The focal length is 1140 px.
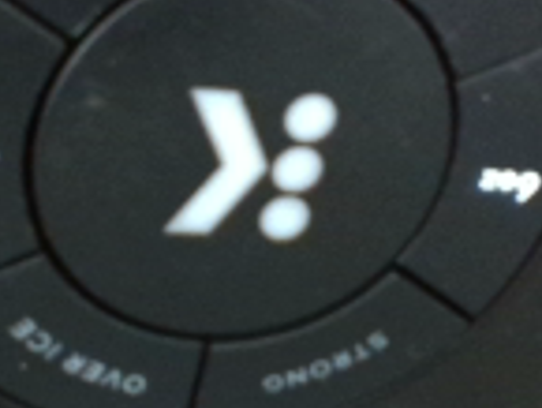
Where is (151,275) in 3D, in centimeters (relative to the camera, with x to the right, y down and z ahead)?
(-1.1, 0.7, 10.6)

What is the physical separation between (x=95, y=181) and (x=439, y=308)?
39mm

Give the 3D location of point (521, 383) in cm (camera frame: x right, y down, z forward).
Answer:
(2.8, 2.0, 12.8)

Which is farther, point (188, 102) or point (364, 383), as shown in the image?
point (364, 383)

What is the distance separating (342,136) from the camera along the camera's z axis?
0.338 ft

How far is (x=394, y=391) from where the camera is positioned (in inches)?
4.84

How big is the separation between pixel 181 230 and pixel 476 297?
0.110 ft

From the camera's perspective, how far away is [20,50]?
0.091 metres

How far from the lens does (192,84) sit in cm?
9.6

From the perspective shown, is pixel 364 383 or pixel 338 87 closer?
pixel 338 87

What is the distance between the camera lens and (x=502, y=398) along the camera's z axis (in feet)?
0.421

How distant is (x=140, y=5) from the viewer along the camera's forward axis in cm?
9.1

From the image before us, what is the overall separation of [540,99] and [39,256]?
4.8cm

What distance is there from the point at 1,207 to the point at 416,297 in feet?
0.140

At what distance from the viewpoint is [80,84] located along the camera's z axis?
0.094m

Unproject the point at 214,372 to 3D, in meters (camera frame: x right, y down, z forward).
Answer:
(-0.006, 0.017, 0.114)

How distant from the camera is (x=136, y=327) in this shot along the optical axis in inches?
4.27

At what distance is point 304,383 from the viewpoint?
0.118 meters

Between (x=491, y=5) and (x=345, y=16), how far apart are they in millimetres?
13
